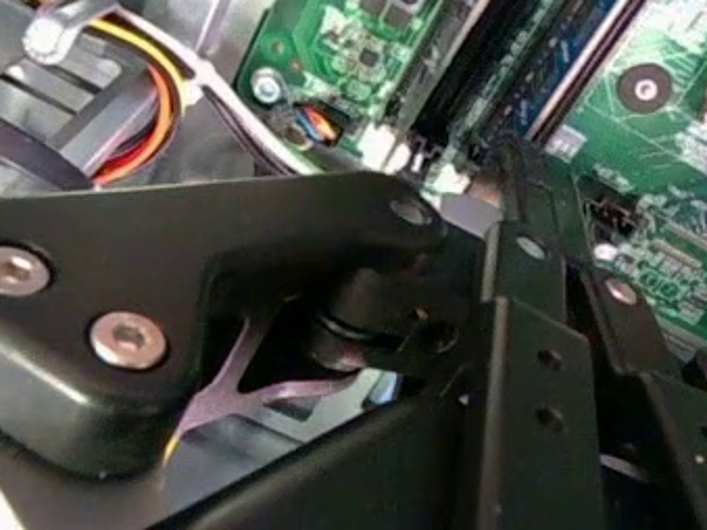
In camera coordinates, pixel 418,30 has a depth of 6.9 in.
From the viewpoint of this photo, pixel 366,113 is 7.6 in away.
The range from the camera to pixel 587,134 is 7.3 in.
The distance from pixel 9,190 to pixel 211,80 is 2.2 in.
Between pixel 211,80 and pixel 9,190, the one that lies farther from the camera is pixel 211,80.
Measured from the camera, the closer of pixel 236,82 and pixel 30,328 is pixel 30,328.
